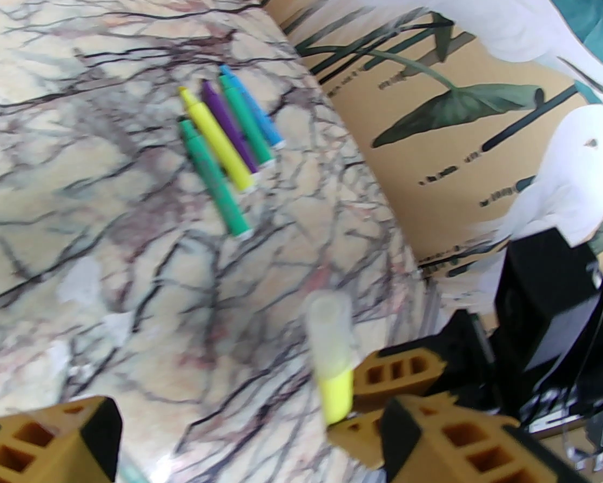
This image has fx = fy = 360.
[request] Check: the spot at pixel (138, 164) nearer than 10cm to camera? Answer yes or no.
[reply] No.
[request] Quick one: the spot at pixel (427, 39) nearer the lens than the spot at pixel (45, 10)? Answer yes or no.
[reply] No.
[request] Taking depth into account, what's the distance between the spot at pixel (427, 39) and the spot at pixel (45, 10)?
[reply] 57.2cm.
[request] how far between the spot at pixel (134, 86) and the spot at pixel (70, 450)
[reply] 29.8cm.
